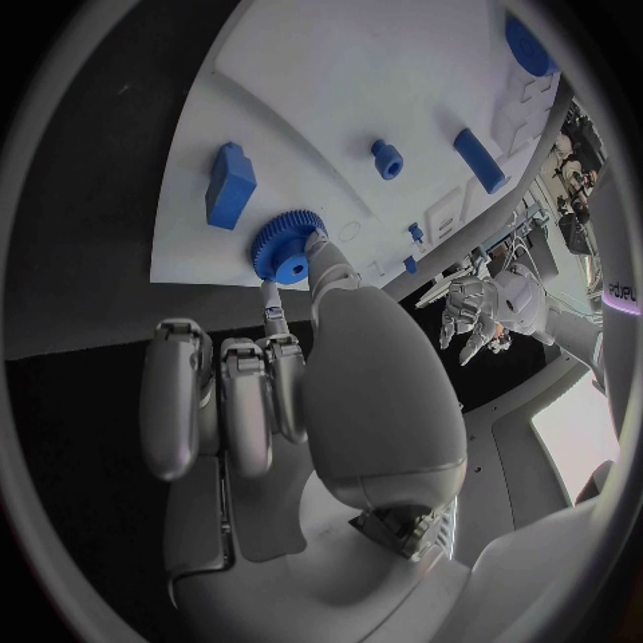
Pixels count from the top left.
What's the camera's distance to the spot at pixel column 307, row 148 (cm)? about 7.6 centimetres
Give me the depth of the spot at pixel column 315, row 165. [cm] about 8.7 centimetres
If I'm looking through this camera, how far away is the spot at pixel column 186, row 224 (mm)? about 85 millimetres
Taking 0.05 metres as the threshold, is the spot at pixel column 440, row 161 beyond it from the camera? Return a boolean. true
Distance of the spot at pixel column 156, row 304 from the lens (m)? about 0.126 metres
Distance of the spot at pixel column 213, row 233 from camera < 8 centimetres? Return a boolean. false
